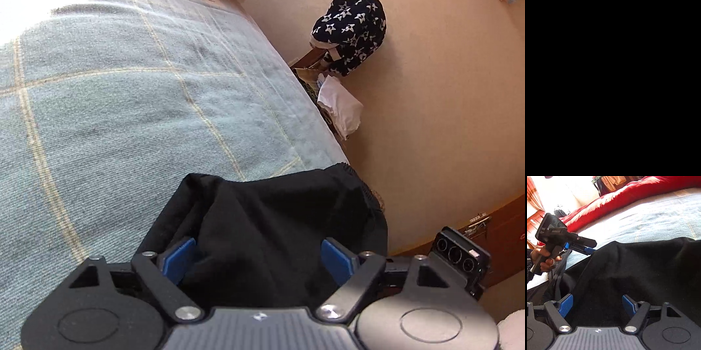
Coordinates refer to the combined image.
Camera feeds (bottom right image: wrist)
Input: Does the red quilt at [632, 196] lie farther from the camera than the black garment at [647, 272]? Return a boolean.
Output: True
Input: What's the distance from my viewpoint to pixel [549, 187]? Use a full sentence.
Output: As far as I can tell, pixel [549, 187] is 1717 mm from the camera.
Input: For my depth test, please say which of pixel [647, 271] and pixel [610, 183] is the farther object. Use a full sentence.
Output: Of pixel [647, 271] and pixel [610, 183], the one with the larger depth is pixel [610, 183].
Input: Range to pixel [588, 345]? Use a full sentence.
Output: The estimated depth of pixel [588, 345] from the camera is 42 mm.
Input: Does the camera see pixel [563, 231] at a greater distance than pixel [590, 235]? Return a boolean.
Output: False
Input: How long would a straight line from the black garment at [647, 272] to pixel [646, 199] be? Use a full sentence.
Output: The segment joining the black garment at [647, 272] and pixel [646, 199] has a length of 552 mm.
Input: camera to pixel [646, 199] distance pls
Use a full sentence.
Output: From the viewpoint of this photo, pixel [646, 199] is 560 mm away.
Input: Give the 3D distance separating pixel [590, 235] and the red quilt at [632, 196]. Use a full sentence.
Output: Between pixel [590, 235] and the red quilt at [632, 196], the distance is 356 mm.
